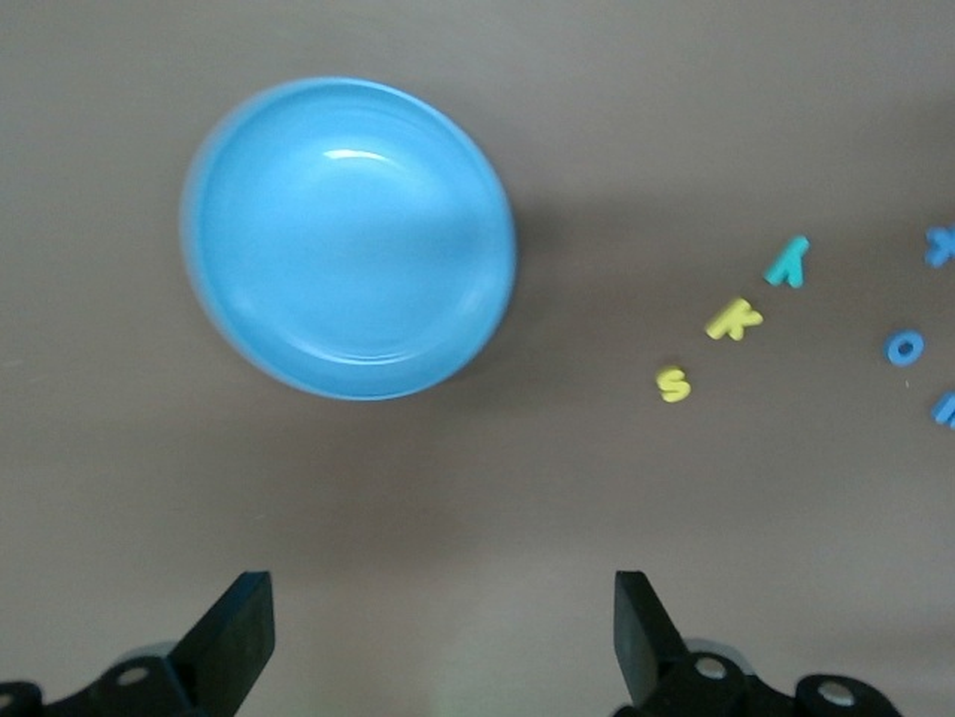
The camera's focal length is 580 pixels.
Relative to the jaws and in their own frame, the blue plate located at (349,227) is 0.074 m left, 0.131 m up and 0.215 m forward.
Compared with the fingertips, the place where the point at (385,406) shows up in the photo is higher.
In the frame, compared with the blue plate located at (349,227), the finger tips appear lower.
